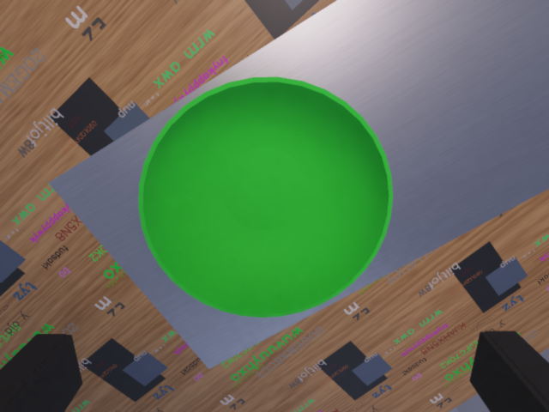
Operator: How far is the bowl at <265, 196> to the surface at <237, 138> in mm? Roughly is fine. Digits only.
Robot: 54
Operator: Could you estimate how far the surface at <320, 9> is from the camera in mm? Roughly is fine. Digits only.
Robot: 255
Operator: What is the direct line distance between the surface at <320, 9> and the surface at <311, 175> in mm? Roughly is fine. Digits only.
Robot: 122
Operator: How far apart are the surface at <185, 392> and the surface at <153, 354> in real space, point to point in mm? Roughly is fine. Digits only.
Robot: 59
